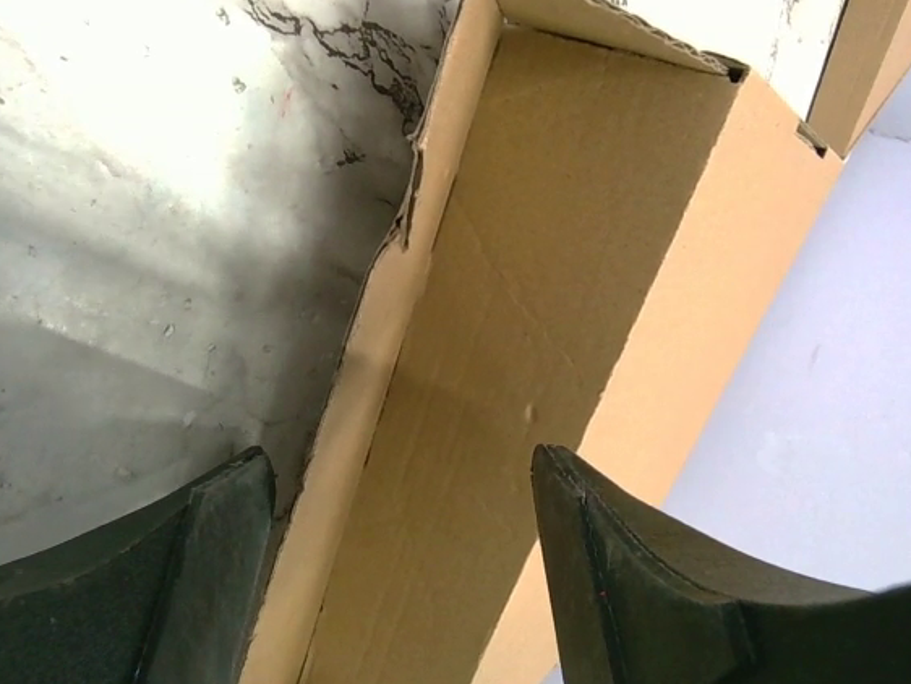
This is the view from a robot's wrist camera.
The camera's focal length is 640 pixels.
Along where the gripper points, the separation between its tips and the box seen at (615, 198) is 1.5 inches.
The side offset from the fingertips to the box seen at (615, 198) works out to 1.9 inches to the right.
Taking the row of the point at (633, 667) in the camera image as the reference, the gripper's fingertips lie above it.
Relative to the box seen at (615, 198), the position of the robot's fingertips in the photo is lower.
